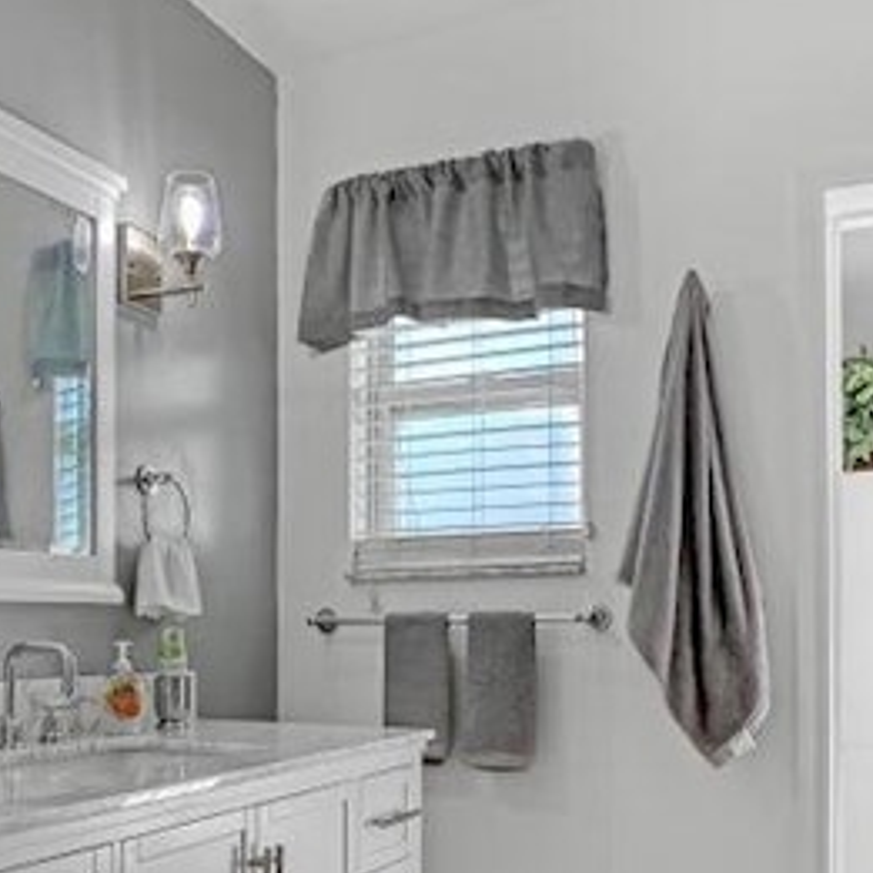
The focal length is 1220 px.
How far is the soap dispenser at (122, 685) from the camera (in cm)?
249.6
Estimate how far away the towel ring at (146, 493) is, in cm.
278.9
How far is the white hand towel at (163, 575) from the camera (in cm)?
271.9
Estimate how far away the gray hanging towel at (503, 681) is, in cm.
293.2
